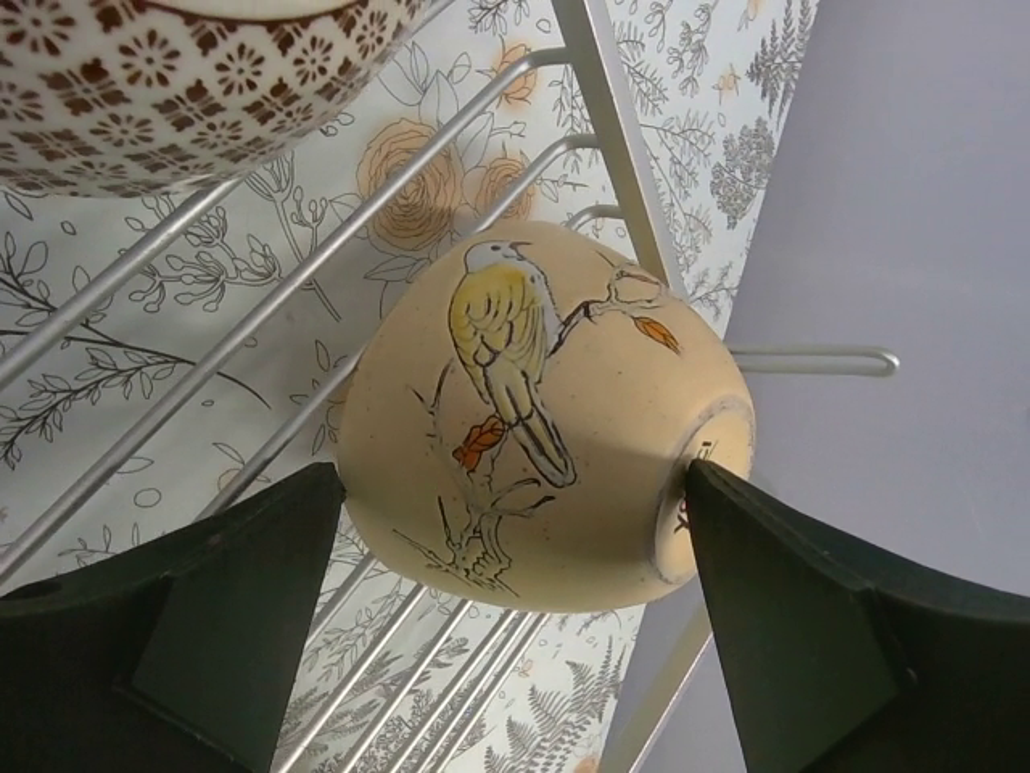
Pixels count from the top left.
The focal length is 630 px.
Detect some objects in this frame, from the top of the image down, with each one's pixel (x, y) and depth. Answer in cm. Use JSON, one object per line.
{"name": "metal dish rack", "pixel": [589, 47], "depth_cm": 14.0}
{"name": "brown patterned bowl", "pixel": [98, 97], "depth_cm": 6.8}

